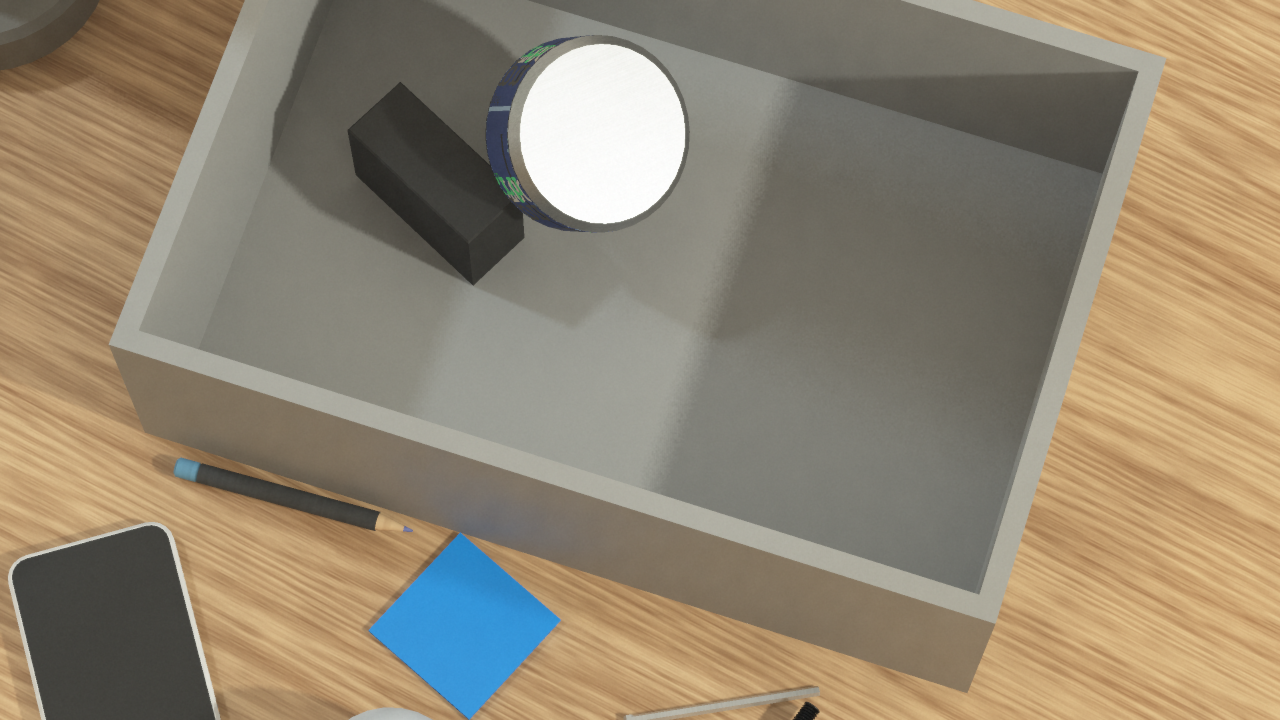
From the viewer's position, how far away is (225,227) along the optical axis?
5.133 ft

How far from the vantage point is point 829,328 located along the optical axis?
1.591 m

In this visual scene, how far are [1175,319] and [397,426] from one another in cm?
37.2

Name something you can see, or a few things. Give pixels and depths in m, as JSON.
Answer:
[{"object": "box", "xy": [435, 183], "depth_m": 1.553}, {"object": "pen", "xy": [285, 496], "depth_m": 1.558}]

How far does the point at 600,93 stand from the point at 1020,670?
0.309 meters

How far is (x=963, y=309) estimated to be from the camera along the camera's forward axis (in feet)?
5.231

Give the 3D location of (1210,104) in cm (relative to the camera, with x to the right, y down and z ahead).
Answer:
(26.2, -11.7, 163.0)

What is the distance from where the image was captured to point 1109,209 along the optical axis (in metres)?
1.485

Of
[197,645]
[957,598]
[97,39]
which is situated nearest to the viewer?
[957,598]

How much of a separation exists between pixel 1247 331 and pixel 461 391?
0.353 m

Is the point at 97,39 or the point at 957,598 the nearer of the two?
the point at 957,598

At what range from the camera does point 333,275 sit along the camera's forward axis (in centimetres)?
159.7

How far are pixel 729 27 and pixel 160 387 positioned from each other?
307 mm

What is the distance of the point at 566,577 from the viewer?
1.556 meters

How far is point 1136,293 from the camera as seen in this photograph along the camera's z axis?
5.251 feet

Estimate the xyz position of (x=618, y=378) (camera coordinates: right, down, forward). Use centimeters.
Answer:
(-1.0, 0.8, 158.3)

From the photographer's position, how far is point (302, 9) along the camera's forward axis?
1.583 m

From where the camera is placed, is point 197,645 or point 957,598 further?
point 197,645
